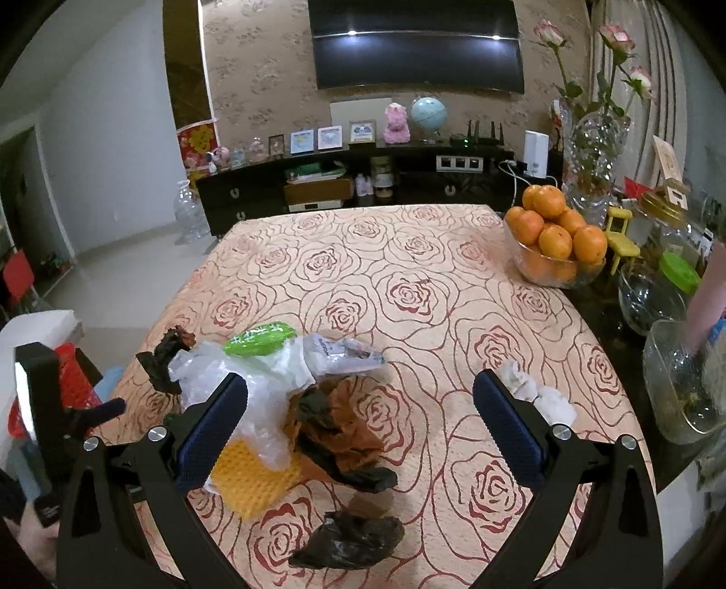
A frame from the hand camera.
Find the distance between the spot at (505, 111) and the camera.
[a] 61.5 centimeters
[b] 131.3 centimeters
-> [b] 131.3 centimeters
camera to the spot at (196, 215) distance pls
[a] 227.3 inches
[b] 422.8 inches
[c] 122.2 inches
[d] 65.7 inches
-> [d] 65.7 inches
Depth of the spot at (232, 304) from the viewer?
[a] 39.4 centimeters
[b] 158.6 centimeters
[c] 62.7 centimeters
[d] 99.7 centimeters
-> [a] 39.4 centimeters
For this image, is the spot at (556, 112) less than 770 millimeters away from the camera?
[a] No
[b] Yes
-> [a] No
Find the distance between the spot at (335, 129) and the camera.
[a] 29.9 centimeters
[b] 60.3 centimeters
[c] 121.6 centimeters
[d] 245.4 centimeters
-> [c] 121.6 centimeters
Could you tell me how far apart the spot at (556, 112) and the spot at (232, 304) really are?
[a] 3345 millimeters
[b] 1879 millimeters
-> [b] 1879 millimeters
